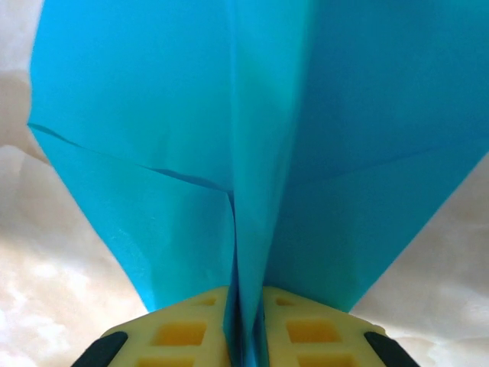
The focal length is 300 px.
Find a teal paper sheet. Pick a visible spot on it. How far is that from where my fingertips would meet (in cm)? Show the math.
Where the fingertips would meet: at (246, 300), depth ≈ 9.3 cm
Teal paper sheet: at (245, 144), depth ≈ 8.4 cm
Ahead = object depth − fingertip depth = 8.4 − 9.3 = -0.9 cm
Right of the fingertips ≈ 0.0 cm
Down from the fingertips ≈ -4.7 cm
Straight-line distance = √(ahead² + right² + down²) = √((-0.9)² + 0.0² + (-4.7)²) = 4.8 cm
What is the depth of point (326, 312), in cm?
7.2
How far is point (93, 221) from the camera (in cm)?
10.5
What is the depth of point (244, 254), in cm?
8.9
